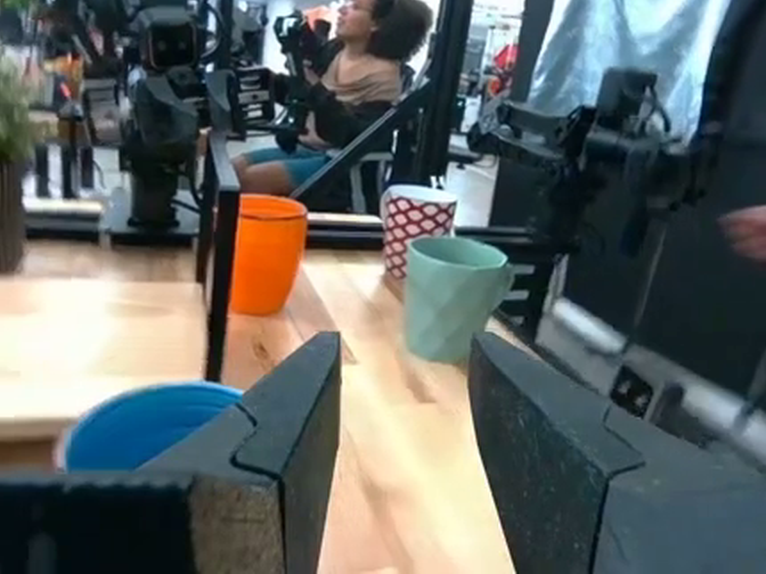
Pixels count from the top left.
<question>Robot, how far up or down in your own frame do you need to shift to line up with the dark blue mug seen at 136,425? Use a full sentence.</question>
<answer>Viewed through the wrist-mounted camera, the dark blue mug seen at 136,425 is displaced vertically from the gripper's boresight by 98 mm down.</answer>
<question>What is the forward (approach-axis) distance from the jaw tips to the dark blue mug seen at 136,425? Use a full sentence.</question>
<answer>The approach depth from the fingertips to the dark blue mug seen at 136,425 is about 113 mm.</answer>
<question>To grab the light blue mug seen at 460,273, do I steer left or right? Use a full sentence.</question>
<answer>To reach the light blue mug seen at 460,273, the hand has to go right.</answer>
<question>The dark blue mug seen at 136,425: left or right of the hand? Use a full sentence.</question>
<answer>To line up with the dark blue mug seen at 136,425, the gripper must shift left.</answer>
<question>After going 470 mm forward, am I still short of the light blue mug seen at 460,273?</question>
<answer>nope</answer>
